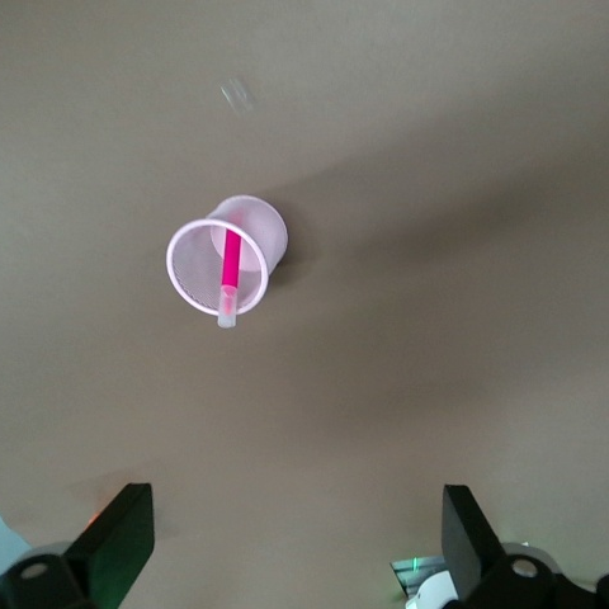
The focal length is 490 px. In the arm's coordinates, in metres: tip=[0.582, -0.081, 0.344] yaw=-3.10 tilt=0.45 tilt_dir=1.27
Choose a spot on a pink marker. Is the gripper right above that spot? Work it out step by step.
Pink marker: at (230, 282)
Going straight down, the gripper lands at: (376, 195)
Gap right in the image ≈ -0.122 m
Gap up in the image ≈ -0.056 m
Image right, in the arm's axes = (cos(yaw), sin(yaw)) = (cos(-3.10), sin(-3.10)) = (-0.999, -0.042)
Image up, in the arm's axes = (-sin(yaw), cos(yaw)) = (0.042, -0.999)
Move = gap right × image right + gap up × image up = -0.122 × (-0.999, -0.042) + (-0.056) × (0.042, -0.999) = (0.120, 0.061) m
Goal = tip + move = (0.582, -0.081) + (0.120, 0.061) = (0.702, -0.020) m
Distance to move = √(0.120² + 0.061²) = 0.135 m
Lined up (within 0.02 m)? 0.135 ≥ 0.02, so no
